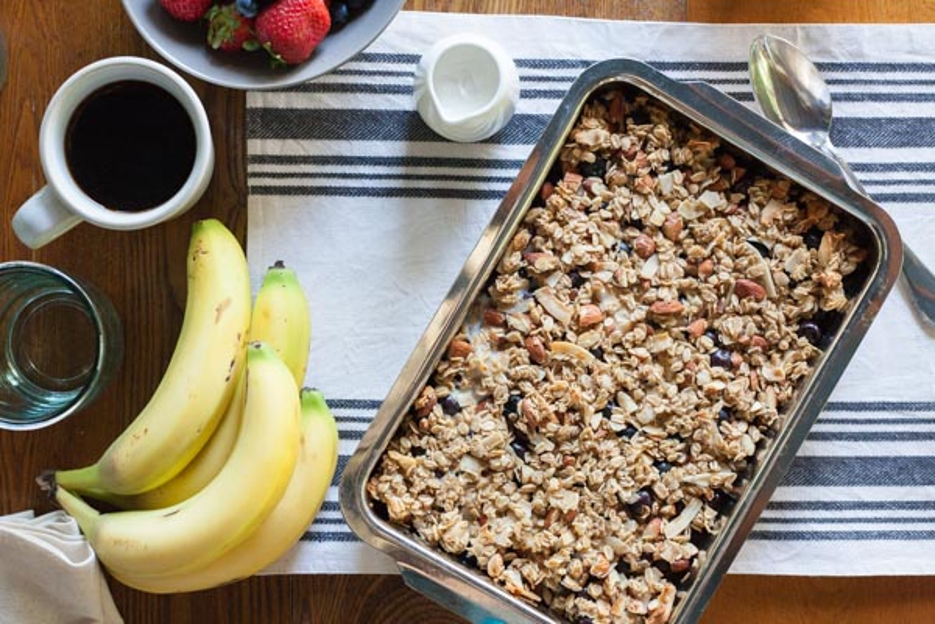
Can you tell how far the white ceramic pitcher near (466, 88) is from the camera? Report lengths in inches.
39.9 in.
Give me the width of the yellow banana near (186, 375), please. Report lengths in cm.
4.0 cm.
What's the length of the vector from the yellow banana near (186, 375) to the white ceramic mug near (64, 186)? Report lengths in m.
0.131 m.
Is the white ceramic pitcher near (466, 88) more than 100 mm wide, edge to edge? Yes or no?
No.
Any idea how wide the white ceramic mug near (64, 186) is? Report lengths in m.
0.097 m.
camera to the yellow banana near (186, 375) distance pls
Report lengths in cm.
95.4 cm.
